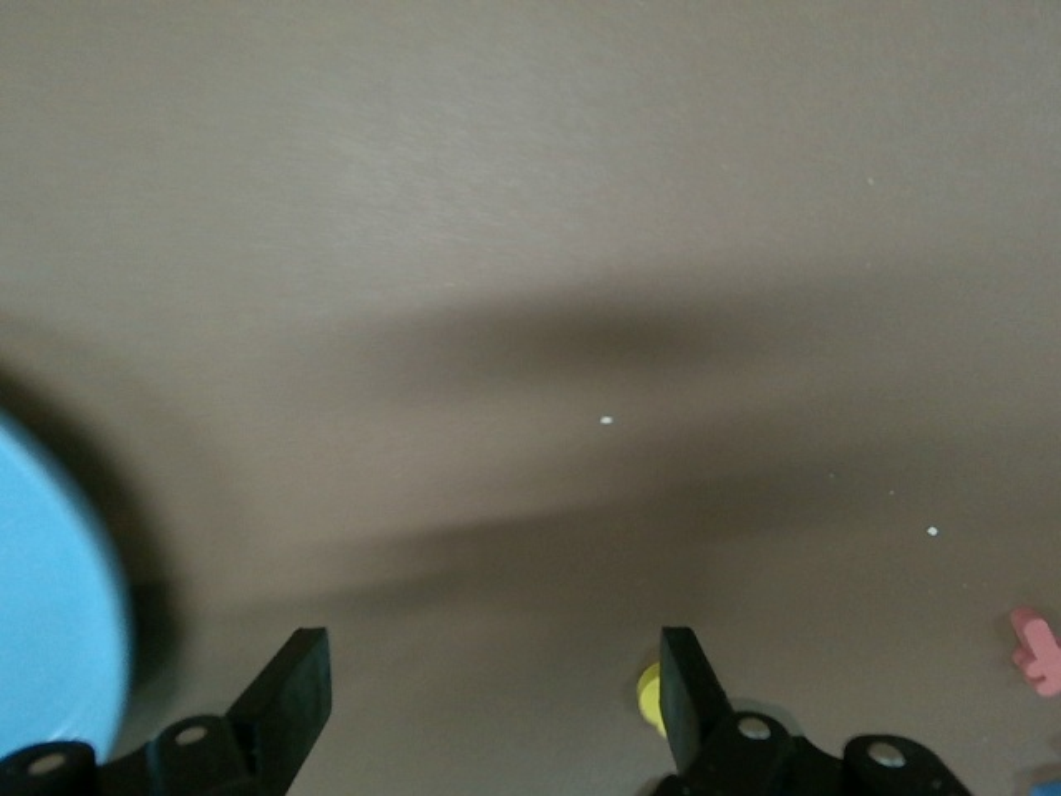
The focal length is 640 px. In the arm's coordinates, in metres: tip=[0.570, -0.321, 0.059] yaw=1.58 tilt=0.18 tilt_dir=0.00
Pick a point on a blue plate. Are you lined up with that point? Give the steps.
Blue plate: at (63, 609)
Where the gripper would land: (506, 530)
Error right in the picture ≈ -0.153 m
Error up in the picture ≈ -0.020 m
Picture right, in the arm's axes = (cos(yaw), sin(yaw)) = (cos(1.58), sin(1.58)) = (-0.009, 1.000)
Picture up, in the arm's axes = (-sin(yaw), cos(yaw)) = (-1.000, -0.009)
Move = error right * picture right + error up * picture up = -0.153 * (-0.009, 1.000) + (-0.020) * (-1.000, -0.009) = (0.021, -0.153) m
Target = tip + move = (0.570, -0.321) + (0.021, -0.153) = (0.591, -0.474) m
Length of the move = sqrt(0.021^2 + (-0.153)^2) = 0.154 m
Lined up (within 0.02 m)? 0.154 >= 0.02, so no
